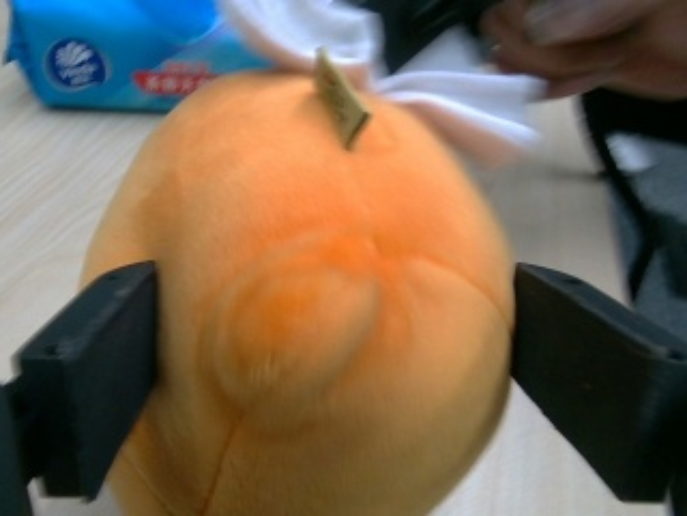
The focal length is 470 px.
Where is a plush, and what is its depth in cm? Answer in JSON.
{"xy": [327, 250], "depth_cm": 7.7}
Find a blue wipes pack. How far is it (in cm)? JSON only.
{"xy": [110, 54], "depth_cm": 25.7}
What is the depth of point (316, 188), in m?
0.08
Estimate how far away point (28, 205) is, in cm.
23.0
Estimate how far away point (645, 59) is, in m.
0.18
